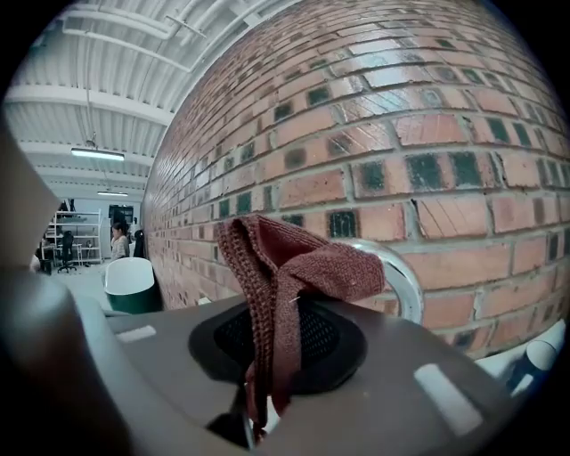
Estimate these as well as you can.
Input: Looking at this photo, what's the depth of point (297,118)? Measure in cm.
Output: 21.1 centimetres.
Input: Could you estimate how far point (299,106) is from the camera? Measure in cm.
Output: It's about 20.8 centimetres away.
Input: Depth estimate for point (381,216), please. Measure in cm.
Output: That's 14.9 centimetres.
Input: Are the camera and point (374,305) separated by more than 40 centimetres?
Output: No
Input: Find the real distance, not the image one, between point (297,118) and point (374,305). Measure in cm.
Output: That's roughly 33.0 centimetres.
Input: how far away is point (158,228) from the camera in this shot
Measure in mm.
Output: Close to 935 millimetres.
